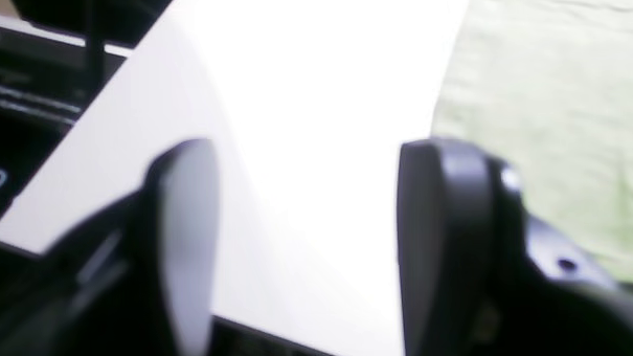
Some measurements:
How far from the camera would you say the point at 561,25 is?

0.377 m.

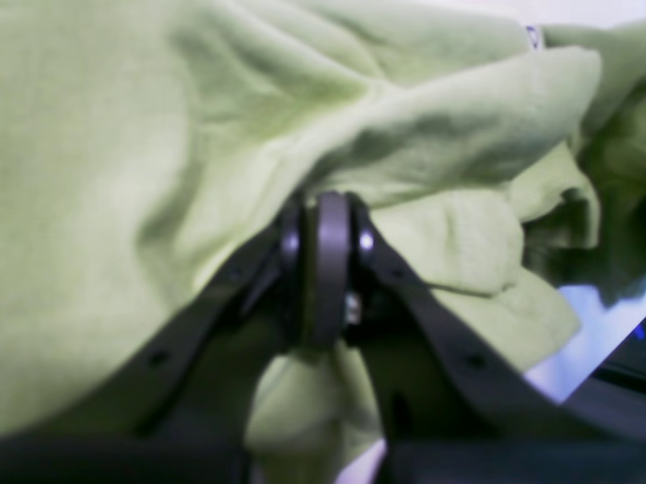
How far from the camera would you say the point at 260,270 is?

0.087 m.

